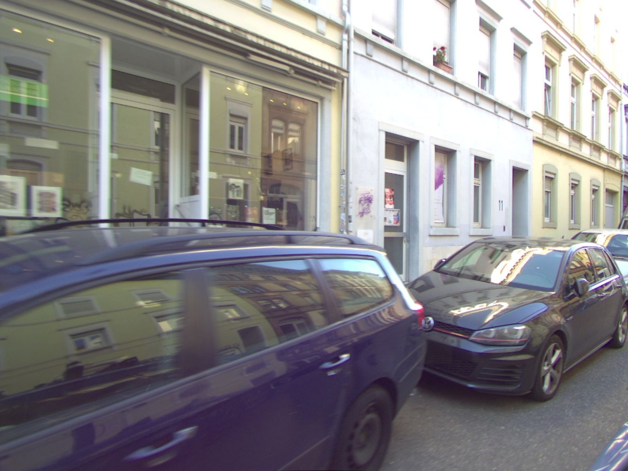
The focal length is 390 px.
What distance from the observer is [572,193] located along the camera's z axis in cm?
1586

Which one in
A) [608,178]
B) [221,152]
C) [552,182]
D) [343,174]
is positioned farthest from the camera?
[608,178]

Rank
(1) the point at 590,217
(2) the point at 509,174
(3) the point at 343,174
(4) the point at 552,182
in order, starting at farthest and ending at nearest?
1. (1) the point at 590,217
2. (4) the point at 552,182
3. (2) the point at 509,174
4. (3) the point at 343,174

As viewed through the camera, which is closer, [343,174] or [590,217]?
[343,174]

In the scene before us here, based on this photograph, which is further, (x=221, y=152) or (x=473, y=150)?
(x=221, y=152)

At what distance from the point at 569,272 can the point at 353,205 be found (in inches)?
159

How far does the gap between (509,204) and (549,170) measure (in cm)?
353

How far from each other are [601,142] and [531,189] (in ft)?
24.8

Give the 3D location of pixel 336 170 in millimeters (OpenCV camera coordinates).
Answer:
(408, -1150, 7144)

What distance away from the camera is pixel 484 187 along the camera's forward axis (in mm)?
10971

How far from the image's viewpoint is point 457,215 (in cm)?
973

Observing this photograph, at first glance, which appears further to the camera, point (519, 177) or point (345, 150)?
point (519, 177)

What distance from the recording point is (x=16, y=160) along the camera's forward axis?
16.3ft

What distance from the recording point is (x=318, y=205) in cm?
700

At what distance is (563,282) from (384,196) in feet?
15.4

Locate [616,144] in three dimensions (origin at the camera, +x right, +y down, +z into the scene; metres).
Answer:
(15.21, -4.39, 19.13)

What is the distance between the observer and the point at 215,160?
11.2m

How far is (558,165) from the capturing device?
1401cm

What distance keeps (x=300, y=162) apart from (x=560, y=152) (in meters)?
11.4

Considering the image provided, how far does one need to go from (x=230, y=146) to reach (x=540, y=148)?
1028cm

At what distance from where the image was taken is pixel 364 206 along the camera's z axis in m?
7.58

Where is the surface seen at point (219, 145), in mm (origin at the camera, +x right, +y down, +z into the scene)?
(-2658, -2437, 10986)

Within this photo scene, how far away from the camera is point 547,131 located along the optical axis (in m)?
13.4
